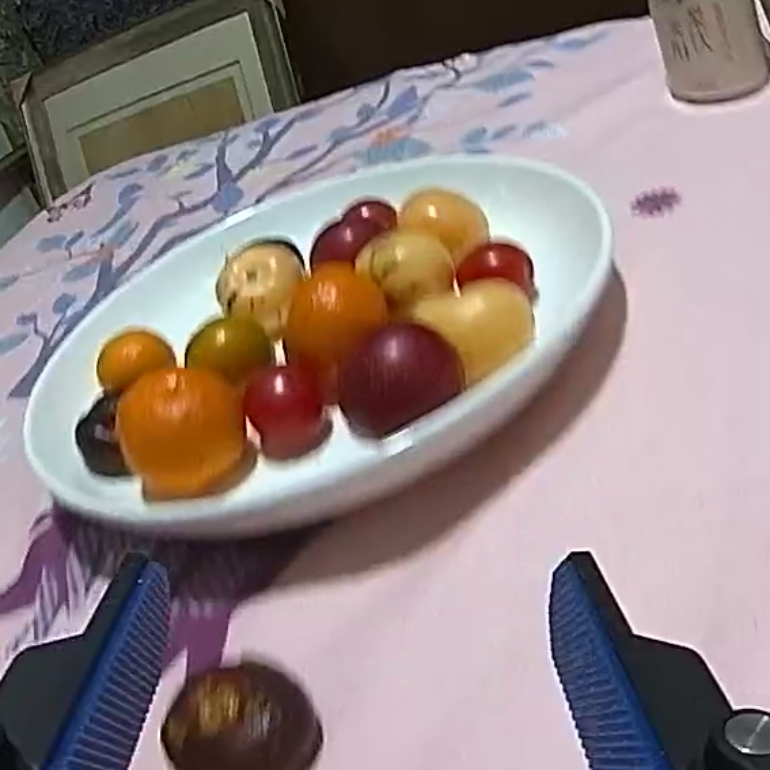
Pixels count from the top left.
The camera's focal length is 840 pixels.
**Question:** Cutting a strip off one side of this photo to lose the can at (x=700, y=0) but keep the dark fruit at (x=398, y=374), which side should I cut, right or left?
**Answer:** right

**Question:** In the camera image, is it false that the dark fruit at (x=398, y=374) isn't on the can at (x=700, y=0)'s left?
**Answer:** yes

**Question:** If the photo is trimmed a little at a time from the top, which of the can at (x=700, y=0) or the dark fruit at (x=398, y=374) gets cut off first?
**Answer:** the can

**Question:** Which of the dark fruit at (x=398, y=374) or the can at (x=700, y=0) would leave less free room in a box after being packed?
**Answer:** the can

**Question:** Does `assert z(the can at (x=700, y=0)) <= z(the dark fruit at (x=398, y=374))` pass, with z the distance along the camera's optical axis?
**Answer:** no

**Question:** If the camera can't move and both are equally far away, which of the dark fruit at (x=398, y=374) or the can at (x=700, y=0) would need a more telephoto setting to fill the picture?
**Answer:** the dark fruit

